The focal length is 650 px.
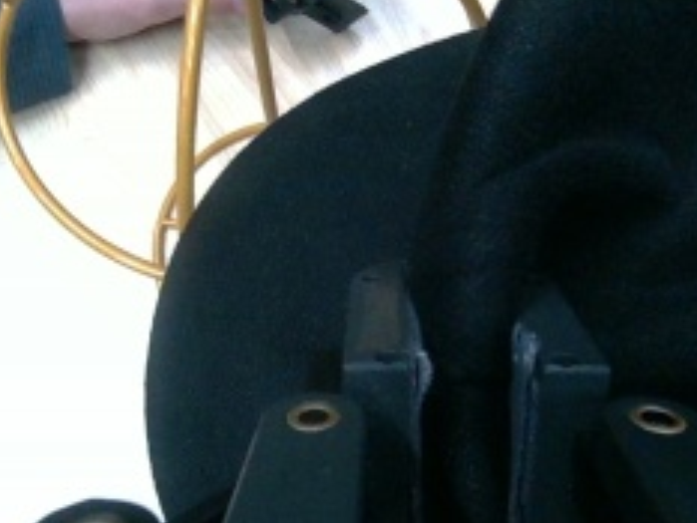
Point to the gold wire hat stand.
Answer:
[183, 127]

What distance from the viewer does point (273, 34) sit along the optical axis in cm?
43.2

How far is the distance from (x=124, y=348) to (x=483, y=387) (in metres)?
0.316

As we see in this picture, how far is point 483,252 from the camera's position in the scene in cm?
9.4

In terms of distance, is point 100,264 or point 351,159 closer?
point 351,159

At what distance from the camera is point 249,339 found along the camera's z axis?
16.1 centimetres

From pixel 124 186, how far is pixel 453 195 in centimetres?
33.5

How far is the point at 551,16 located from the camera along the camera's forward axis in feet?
0.313

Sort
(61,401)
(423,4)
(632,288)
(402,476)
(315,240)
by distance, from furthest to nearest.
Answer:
(423,4) > (61,401) > (315,240) > (632,288) > (402,476)

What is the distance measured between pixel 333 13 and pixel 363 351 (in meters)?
0.363

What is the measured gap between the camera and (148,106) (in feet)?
1.355

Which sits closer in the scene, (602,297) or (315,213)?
(602,297)

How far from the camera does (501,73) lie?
0.096 m

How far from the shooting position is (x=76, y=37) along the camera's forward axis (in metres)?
0.402

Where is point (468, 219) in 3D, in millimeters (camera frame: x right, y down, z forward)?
(18, -6, 96)

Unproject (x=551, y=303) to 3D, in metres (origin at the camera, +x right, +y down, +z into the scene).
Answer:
(0.030, 0.006, 0.093)

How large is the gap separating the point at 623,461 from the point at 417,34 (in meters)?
0.408

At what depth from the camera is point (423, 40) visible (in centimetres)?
43.4
